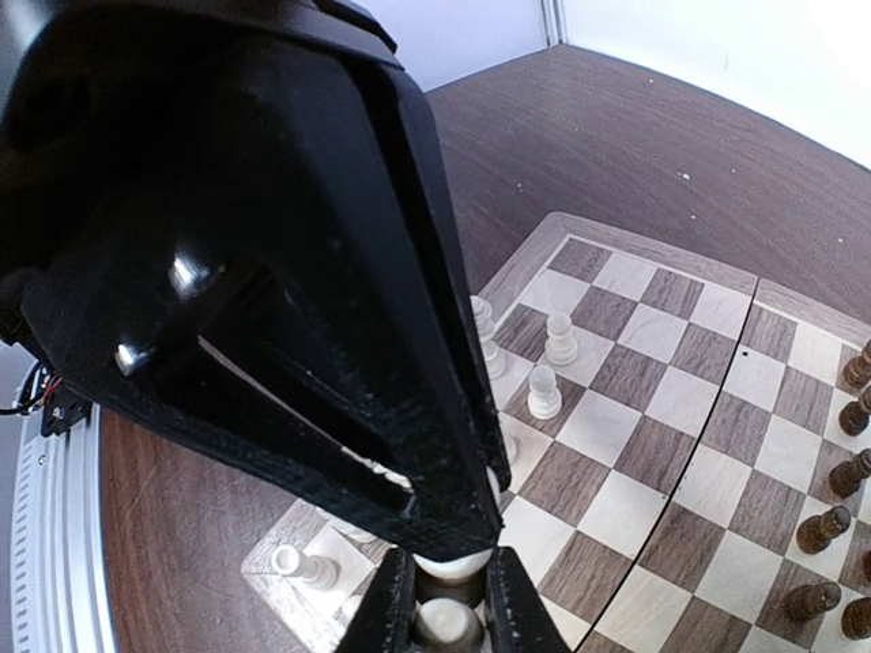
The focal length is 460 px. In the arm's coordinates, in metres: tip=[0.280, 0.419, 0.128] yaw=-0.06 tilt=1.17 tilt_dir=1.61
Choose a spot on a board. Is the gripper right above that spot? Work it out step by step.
Board: pixel (618, 533)
Where the gripper would land: (449, 569)
Gap right in the image ≈ 0.050 m
Gap up in the image ≈ 0.026 m
Image right, in the arm's axes = (cos(yaw), sin(yaw)) = (cos(-0.06), sin(-0.06)) = (0.998, -0.060)
Image up, in the arm's axes = (-sin(yaw), cos(yaw)) = (0.060, 0.998)
Move = gap right × image right + gap up × image up = 0.050 × (0.998, -0.060) + 0.026 × (0.060, 0.998) = (0.051, 0.023) m
Target = tip + move = (0.280, 0.419) + (0.051, 0.023) = (0.331, 0.442) m
Distance to move = √(0.051² + 0.023²) = 0.056 m
Lined up (within 0.02 m)? 0.056 ≥ 0.02, so no
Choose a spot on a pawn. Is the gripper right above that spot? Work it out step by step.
Pawn: pixel (546, 400)
Where the gripper would land: (449, 569)
Gap right in the image ≈ 0.028 m
Gap up in the image ≈ 0.088 m
Image right, in the arm's axes = (cos(yaw), sin(yaw)) = (cos(-0.06), sin(-0.06)) = (0.998, -0.060)
Image up, in the arm's axes = (-sin(yaw), cos(yaw)) = (0.060, 0.998)
Move = gap right × image right + gap up × image up = 0.028 × (0.998, -0.060) + 0.088 × (0.060, 0.998) = (0.033, 0.086) m
Target = tip + move = (0.280, 0.419) + (0.033, 0.086) = (0.313, 0.505) m
Distance to move = √(0.033² + 0.086²) = 0.092 m
Lined up (within 0.02 m)? 0.092 ≥ 0.02, so no
